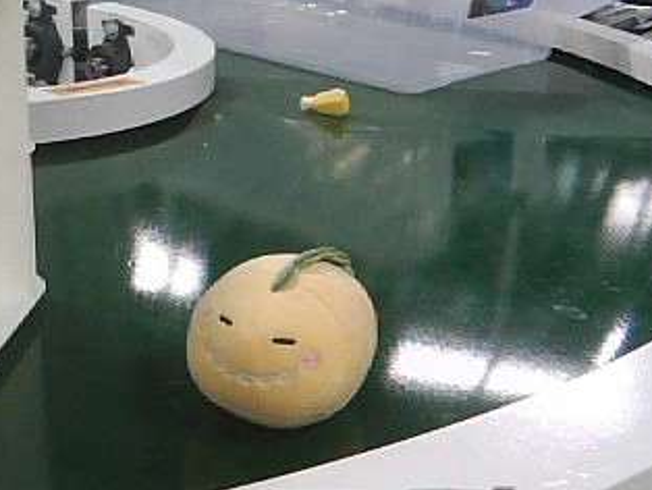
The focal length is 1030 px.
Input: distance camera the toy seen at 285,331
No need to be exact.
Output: 42 centimeters.
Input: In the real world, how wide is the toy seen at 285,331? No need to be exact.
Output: 8 centimeters.
